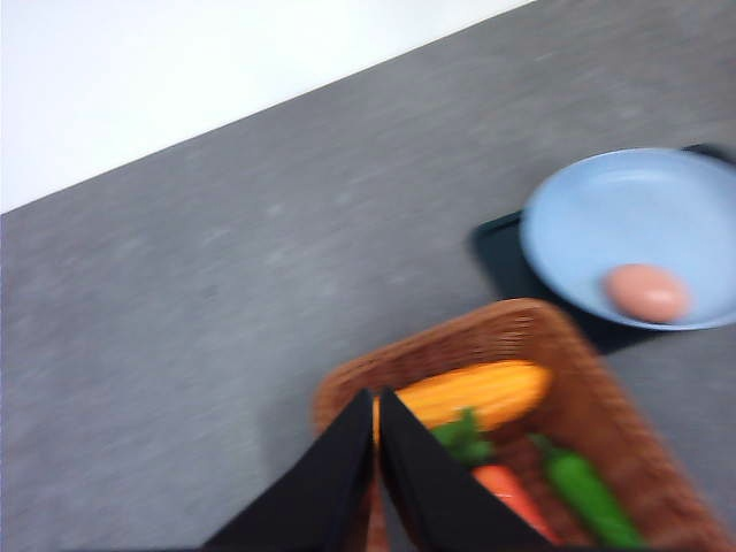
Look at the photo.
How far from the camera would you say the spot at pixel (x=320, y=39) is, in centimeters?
Approximately 71.0 centimeters
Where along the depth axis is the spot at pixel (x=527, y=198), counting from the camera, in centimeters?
Approximately 55.3 centimeters
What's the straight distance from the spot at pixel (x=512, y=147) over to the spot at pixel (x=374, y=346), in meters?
Approximately 0.293 meters
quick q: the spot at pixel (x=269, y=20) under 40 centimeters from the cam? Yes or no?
No
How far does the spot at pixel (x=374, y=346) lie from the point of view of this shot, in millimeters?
Approximately 480 millimeters
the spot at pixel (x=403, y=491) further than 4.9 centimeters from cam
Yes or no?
Yes
